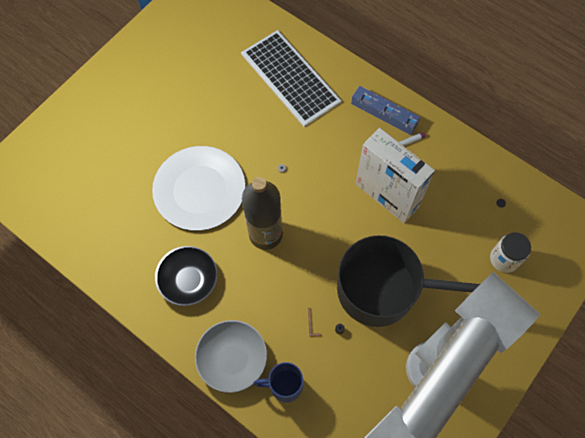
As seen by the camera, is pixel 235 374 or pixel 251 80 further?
pixel 251 80

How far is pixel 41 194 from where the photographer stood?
1750 mm

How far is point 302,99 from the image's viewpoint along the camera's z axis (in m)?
1.834

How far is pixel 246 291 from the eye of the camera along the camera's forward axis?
64.84 inches

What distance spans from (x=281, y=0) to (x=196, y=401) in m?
1.817

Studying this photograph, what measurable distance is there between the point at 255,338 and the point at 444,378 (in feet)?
1.951

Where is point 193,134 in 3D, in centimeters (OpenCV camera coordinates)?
(-27.3, -23.3, 181.4)

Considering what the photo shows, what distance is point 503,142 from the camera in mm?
2754

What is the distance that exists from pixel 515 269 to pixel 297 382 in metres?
0.609

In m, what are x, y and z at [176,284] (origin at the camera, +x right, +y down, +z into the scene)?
(-0.289, 0.164, 1.651)

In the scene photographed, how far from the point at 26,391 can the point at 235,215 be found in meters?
1.233

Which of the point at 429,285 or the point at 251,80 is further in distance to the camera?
the point at 251,80

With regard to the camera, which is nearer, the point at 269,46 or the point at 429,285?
the point at 429,285

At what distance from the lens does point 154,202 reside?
174.0 cm

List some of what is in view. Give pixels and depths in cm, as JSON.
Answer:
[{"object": "box", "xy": [385, 110], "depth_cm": 178.9}, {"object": "bowl", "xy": [230, 356], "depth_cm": 158.3}]

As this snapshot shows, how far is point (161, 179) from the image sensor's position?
174.7cm

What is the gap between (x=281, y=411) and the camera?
5.049ft

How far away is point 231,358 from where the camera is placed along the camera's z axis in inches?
62.27
